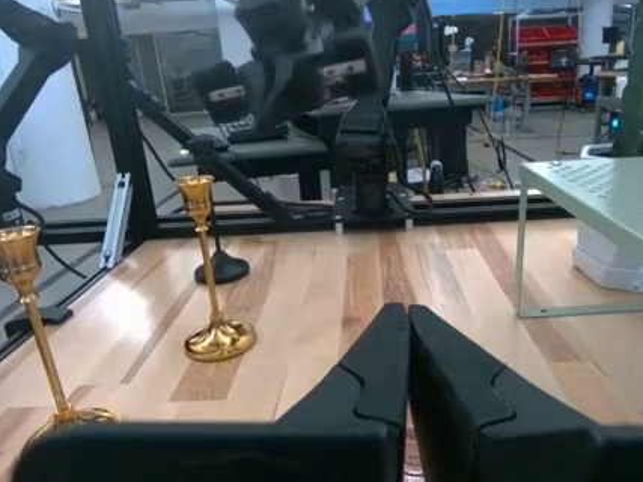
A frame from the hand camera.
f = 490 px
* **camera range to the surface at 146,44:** 163.3 inches
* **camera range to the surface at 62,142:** 147.3 inches
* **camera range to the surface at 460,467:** 2.5 inches
